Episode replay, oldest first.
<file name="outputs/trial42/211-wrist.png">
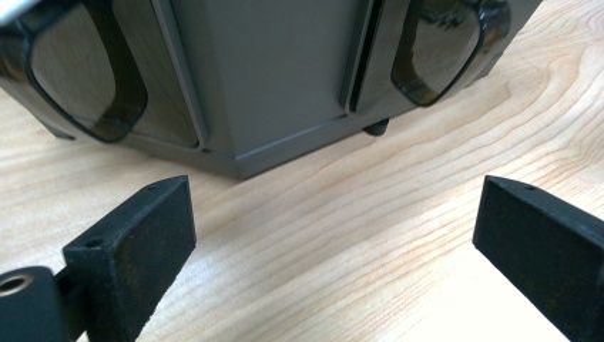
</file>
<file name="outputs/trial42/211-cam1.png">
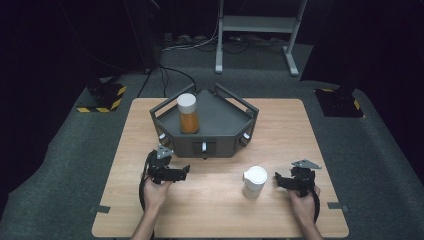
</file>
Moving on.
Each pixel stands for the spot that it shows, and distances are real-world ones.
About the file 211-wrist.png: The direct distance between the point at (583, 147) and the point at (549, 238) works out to 23.4 centimetres.
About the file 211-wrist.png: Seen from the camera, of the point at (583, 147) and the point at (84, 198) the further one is the point at (583, 147).
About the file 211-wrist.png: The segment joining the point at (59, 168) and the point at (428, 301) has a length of 24.5 centimetres.
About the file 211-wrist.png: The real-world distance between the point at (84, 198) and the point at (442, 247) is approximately 22.5 centimetres.
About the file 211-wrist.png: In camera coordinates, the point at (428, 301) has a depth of 17.1 centimetres.
